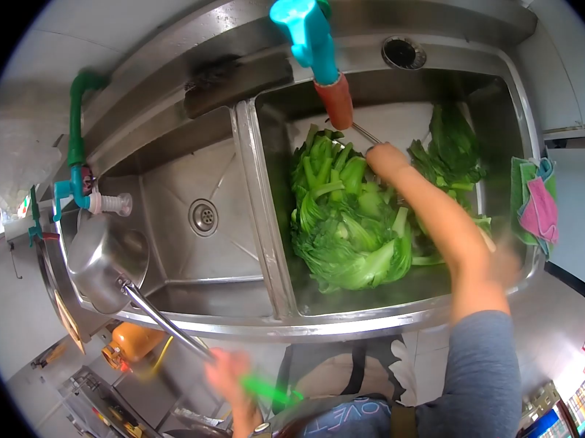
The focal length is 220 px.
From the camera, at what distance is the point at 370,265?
39.4cm

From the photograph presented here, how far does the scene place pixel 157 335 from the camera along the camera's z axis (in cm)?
143.6

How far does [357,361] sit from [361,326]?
0.424 ft

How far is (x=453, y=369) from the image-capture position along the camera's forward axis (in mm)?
139

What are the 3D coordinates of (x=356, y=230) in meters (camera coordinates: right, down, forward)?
(0.125, 0.022, 0.426)

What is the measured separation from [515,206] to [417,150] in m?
0.275

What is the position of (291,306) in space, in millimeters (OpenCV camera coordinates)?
(-3, 162, 396)

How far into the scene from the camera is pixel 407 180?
1.090ft

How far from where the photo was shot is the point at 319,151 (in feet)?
1.567

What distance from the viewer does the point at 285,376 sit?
492mm

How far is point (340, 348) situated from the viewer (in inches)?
19.70

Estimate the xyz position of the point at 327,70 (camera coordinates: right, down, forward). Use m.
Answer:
(0.023, -0.106, 0.132)

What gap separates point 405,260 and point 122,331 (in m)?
1.935

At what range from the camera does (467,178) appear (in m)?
0.441

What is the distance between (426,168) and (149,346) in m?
2.096

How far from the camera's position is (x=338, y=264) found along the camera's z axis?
1.386 ft
